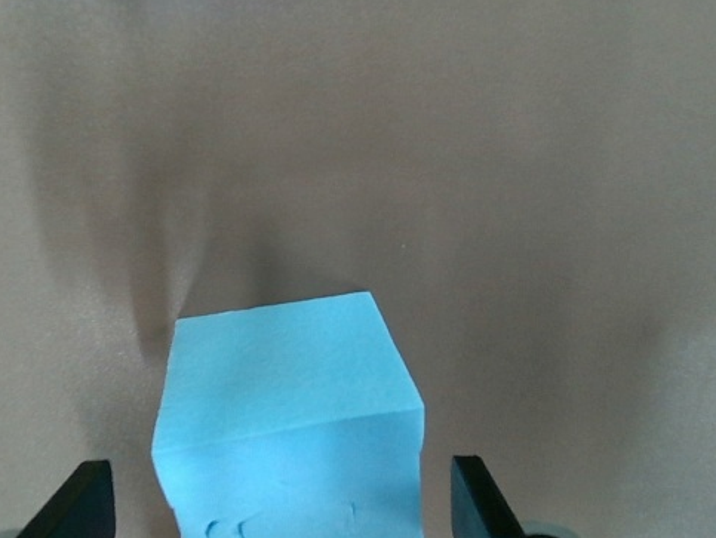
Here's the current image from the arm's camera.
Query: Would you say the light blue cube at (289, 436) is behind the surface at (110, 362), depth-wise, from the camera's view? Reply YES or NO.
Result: NO
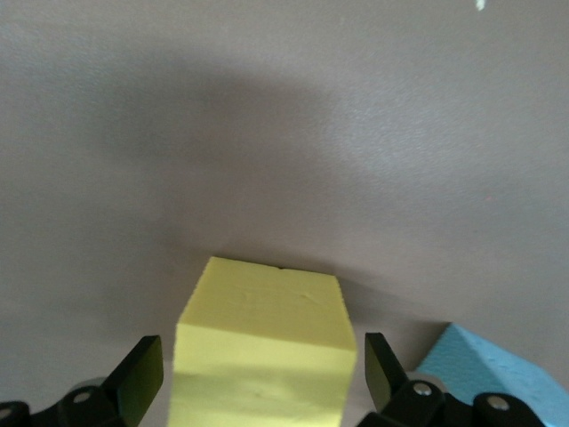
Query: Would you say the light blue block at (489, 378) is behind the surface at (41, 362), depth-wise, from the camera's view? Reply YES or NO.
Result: NO
